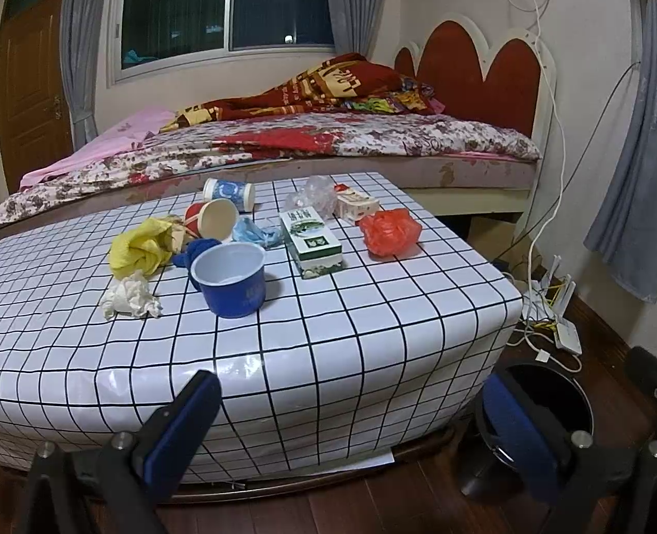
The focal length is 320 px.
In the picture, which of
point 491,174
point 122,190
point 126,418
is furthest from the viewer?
point 491,174

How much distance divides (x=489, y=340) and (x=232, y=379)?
0.959 feet

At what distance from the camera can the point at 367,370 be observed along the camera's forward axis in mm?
289

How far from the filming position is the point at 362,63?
1.556 m

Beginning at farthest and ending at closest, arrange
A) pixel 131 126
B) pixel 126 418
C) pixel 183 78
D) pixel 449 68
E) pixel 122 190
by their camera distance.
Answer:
1. pixel 183 78
2. pixel 131 126
3. pixel 449 68
4. pixel 122 190
5. pixel 126 418

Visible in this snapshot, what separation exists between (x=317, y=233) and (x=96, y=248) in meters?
0.424

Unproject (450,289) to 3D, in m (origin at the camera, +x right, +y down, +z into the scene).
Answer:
(0.141, 0.025, 0.346)

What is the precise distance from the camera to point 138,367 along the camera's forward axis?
0.844ft

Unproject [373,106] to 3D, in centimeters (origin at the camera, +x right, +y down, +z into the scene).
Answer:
(21.4, -80.6, 142.6)

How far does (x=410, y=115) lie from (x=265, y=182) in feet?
3.464

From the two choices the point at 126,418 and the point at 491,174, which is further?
the point at 491,174

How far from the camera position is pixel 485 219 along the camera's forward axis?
109.9 cm

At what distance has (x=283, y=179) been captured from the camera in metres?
0.776

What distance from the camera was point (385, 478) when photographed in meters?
0.529

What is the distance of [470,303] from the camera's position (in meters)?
0.321

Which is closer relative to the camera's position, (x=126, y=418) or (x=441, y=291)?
(x=126, y=418)

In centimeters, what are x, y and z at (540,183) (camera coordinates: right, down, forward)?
(82.2, -33.9, 100.2)

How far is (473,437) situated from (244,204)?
0.573 metres

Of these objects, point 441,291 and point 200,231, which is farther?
point 200,231

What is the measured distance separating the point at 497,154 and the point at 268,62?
168.0 cm

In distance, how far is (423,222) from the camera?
1.647 feet

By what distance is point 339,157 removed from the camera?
78.2 centimetres

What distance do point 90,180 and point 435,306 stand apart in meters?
0.864
